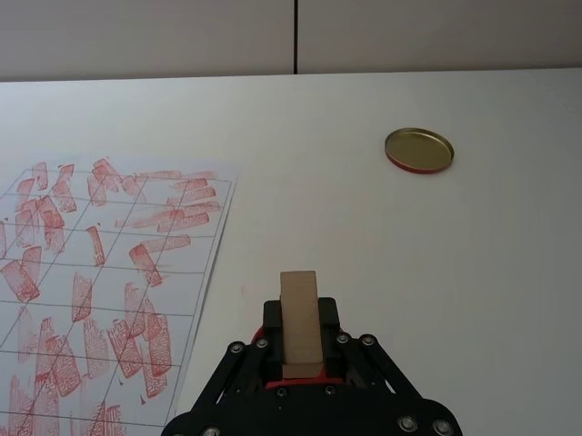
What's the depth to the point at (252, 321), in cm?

24.3 cm or so.

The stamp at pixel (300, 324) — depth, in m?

Its depth is about 0.159 m.

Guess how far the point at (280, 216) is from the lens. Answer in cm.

I'd estimate 30.0 cm.

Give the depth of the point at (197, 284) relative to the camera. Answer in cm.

Roughly 25.9 cm from the viewpoint.

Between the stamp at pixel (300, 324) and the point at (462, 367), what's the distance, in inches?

~5.2 in

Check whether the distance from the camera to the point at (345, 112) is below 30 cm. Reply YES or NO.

NO

